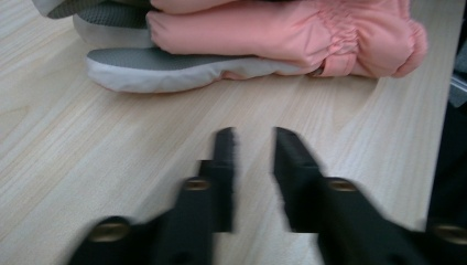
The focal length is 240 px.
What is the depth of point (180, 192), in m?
0.067
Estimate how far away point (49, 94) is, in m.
0.146
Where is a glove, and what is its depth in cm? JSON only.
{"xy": [286, 38], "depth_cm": 13.6}
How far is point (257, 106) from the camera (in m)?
0.162
